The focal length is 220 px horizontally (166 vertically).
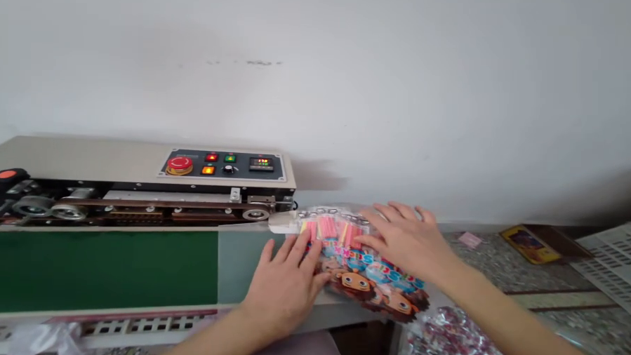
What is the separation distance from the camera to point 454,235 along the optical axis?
128.3 centimetres

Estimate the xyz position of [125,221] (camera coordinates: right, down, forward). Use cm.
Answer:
(-34.2, 10.9, 34.6)

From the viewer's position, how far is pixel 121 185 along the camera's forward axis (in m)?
0.324

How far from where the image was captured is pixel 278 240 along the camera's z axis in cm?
38.6

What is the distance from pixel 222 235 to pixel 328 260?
0.182 metres

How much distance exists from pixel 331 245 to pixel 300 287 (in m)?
0.110

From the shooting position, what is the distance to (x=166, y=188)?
33.9 centimetres

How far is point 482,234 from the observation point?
138.8 centimetres

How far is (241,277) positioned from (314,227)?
0.154m

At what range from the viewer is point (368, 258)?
370mm

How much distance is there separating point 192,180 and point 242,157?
0.392 ft

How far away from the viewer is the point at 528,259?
131.6 cm

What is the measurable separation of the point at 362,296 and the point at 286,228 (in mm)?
165

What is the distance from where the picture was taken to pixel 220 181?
364mm

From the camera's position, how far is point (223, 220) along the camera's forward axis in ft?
1.278

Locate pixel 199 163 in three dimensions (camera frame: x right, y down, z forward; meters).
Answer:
(-0.224, -0.035, 0.390)

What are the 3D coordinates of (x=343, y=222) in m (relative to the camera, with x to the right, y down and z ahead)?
(0.046, 0.104, 0.409)
